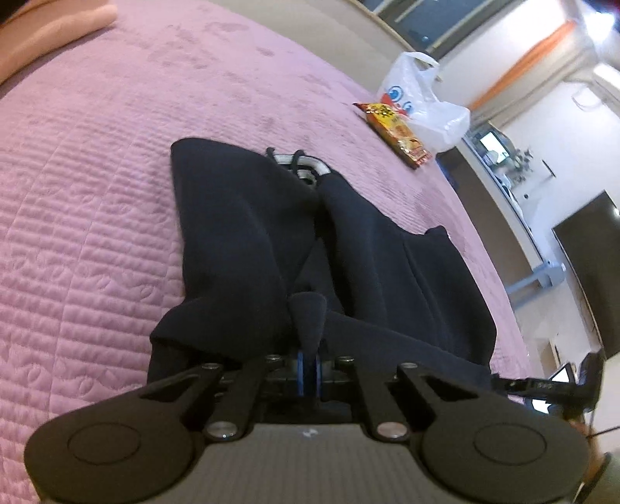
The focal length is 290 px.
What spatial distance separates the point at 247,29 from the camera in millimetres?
665

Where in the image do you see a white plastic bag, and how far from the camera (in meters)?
[422,105], 0.948 meters

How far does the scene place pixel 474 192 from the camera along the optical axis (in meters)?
2.02

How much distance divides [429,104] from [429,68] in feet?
0.61

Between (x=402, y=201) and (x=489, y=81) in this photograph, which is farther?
(x=489, y=81)

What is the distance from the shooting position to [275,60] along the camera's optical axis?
1.906ft

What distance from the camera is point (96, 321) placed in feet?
0.40

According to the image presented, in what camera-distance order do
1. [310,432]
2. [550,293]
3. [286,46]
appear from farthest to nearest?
[550,293], [286,46], [310,432]

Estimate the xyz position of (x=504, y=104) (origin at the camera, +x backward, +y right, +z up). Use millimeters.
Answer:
(-1692, 1641, 1406)

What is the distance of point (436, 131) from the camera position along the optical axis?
0.86 metres

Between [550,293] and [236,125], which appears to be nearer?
[236,125]

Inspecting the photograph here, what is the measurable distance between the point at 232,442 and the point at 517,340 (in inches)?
33.36

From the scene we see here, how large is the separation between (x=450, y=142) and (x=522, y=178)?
145.9 centimetres

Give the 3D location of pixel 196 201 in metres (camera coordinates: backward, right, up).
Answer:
(-0.186, -0.078, 0.050)

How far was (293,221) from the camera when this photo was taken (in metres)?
0.24

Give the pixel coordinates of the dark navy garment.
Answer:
[240, 240]

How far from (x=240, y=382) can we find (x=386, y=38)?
209.6 centimetres

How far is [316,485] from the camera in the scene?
4.2 centimetres

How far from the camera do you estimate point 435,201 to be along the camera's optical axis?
27.79 inches

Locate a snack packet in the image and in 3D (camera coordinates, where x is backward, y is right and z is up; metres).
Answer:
(395, 132), at (-0.700, 0.239, 0.385)
